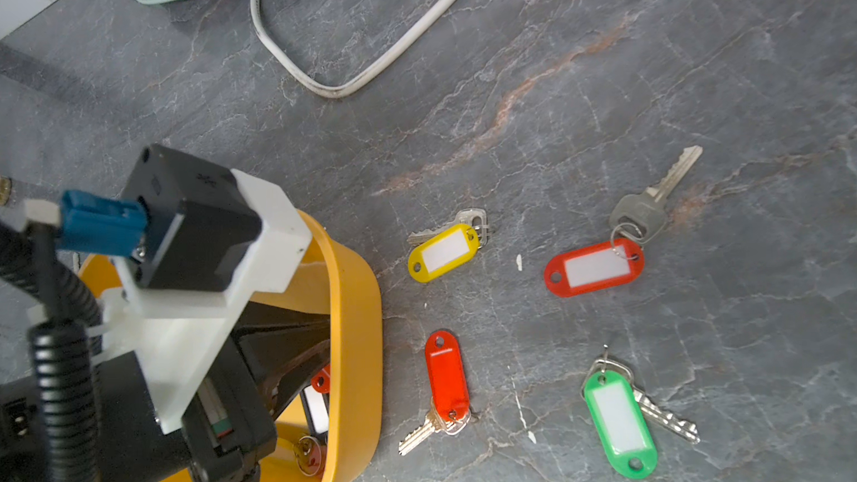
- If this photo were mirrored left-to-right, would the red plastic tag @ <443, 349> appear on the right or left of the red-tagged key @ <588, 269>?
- Right.
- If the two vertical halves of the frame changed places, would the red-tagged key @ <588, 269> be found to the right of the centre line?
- No.
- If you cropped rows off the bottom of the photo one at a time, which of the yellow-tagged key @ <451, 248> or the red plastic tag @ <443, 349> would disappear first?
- The red plastic tag.
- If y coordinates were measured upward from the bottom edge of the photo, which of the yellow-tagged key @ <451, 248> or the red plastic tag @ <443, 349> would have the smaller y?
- The red plastic tag.
